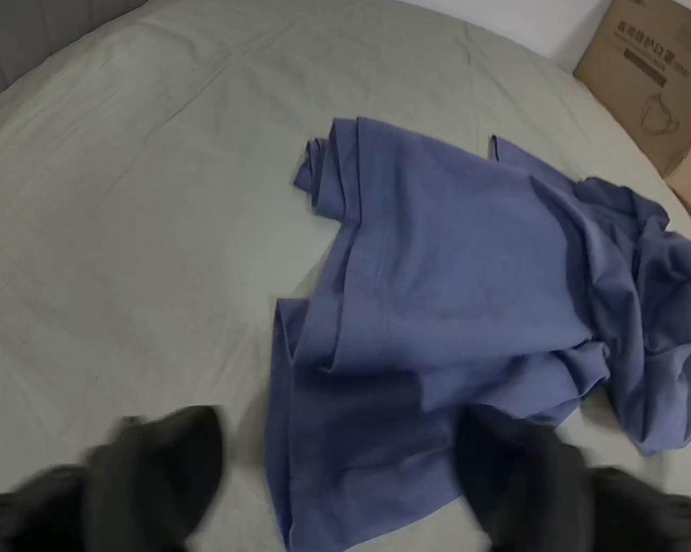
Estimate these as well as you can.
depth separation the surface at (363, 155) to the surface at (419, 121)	2.9 inches
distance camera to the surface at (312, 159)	7.1 inches
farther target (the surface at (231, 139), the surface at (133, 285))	the surface at (231, 139)
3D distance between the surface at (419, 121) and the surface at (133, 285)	9.8 inches
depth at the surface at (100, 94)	8.2 inches
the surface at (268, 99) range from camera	8.7 inches
